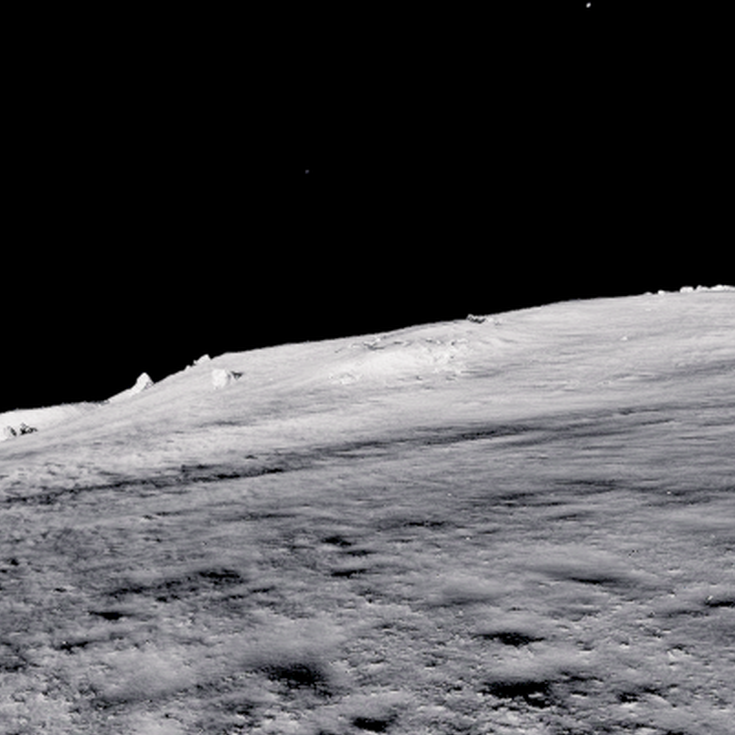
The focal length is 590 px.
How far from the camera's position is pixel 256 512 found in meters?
14.9

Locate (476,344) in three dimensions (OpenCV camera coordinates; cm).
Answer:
(934, -192, 5444)

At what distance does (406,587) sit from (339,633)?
1.55 meters

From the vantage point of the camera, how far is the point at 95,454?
38.9m

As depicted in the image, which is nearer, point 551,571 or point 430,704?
point 430,704

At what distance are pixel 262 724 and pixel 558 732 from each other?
99.0 inches

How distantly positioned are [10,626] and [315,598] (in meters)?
4.96

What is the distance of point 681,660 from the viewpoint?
5.77 metres

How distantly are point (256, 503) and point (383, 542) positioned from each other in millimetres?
6368

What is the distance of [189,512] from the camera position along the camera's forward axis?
16105mm

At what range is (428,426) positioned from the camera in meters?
29.8

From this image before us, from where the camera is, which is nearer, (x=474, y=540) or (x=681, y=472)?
(x=474, y=540)

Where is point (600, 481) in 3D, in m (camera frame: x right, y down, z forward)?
(4.88, 2.49, 13.40)

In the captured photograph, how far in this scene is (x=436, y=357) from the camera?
2027 inches

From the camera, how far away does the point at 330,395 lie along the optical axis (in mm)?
47137

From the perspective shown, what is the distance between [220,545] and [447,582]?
5551 millimetres

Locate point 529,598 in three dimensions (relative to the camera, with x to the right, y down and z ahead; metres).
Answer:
(1.92, 2.86, 7.53)

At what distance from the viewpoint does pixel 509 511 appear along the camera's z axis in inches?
468

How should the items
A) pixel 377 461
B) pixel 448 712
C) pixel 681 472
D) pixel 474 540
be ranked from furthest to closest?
pixel 377 461 → pixel 681 472 → pixel 474 540 → pixel 448 712

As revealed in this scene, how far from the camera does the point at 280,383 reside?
59627mm

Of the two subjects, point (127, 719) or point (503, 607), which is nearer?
point (127, 719)

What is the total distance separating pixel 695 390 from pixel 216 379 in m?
51.5

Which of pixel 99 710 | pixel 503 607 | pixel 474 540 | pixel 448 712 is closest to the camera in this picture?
pixel 448 712
